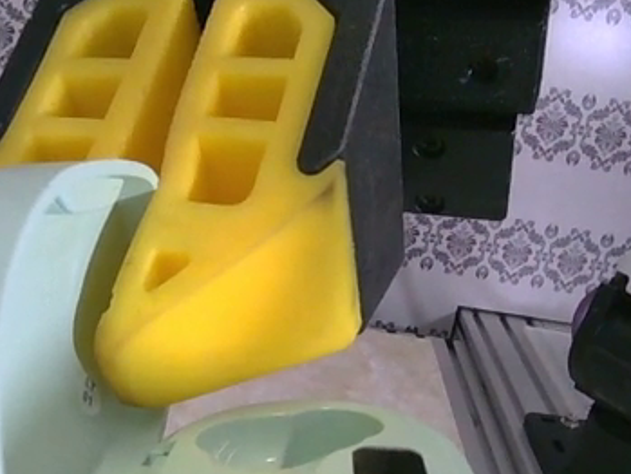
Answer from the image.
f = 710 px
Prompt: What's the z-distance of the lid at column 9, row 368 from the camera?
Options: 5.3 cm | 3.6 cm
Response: 5.3 cm

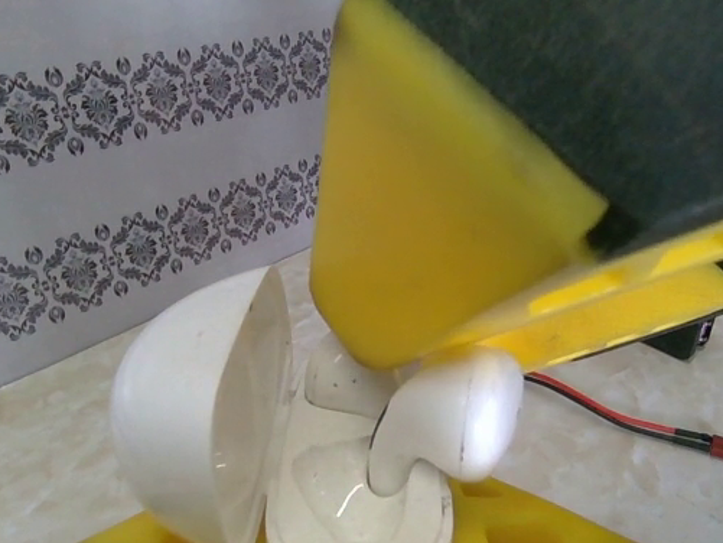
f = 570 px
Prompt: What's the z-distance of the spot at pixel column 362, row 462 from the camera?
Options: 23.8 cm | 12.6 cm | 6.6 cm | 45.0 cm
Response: 6.6 cm

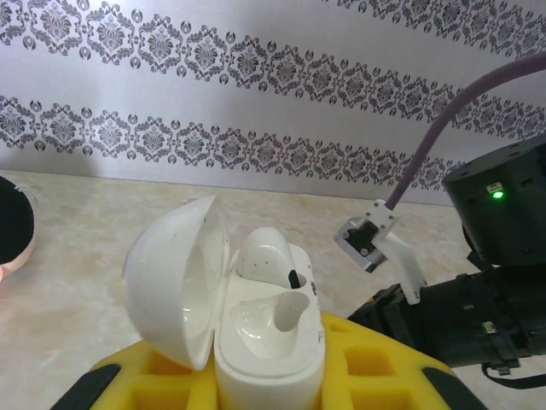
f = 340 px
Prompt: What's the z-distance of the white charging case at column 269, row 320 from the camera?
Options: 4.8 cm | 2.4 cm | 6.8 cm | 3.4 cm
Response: 6.8 cm

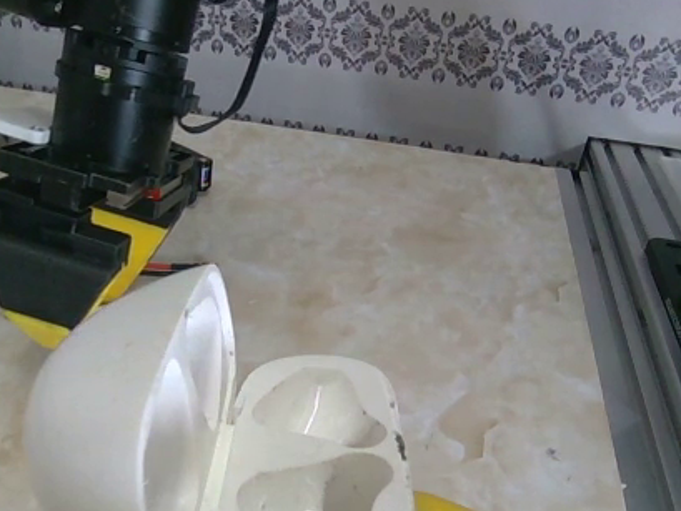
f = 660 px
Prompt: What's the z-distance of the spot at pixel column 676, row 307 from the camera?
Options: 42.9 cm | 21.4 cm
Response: 42.9 cm

